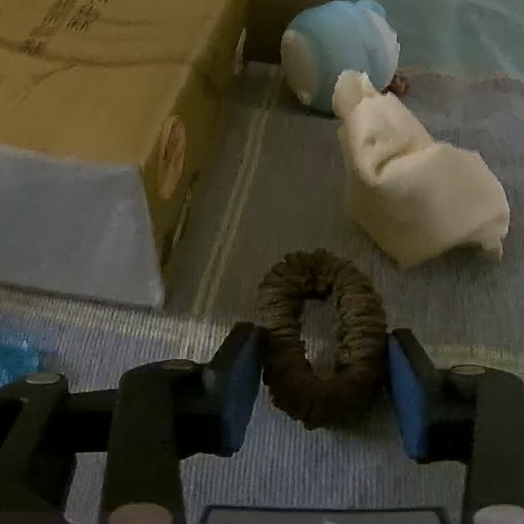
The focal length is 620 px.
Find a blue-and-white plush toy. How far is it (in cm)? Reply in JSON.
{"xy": [343, 35], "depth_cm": 23.7}
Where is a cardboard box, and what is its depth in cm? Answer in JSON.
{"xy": [44, 158], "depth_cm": 14.8}
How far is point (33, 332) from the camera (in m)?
0.174
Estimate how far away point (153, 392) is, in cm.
8.5
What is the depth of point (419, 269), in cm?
20.1
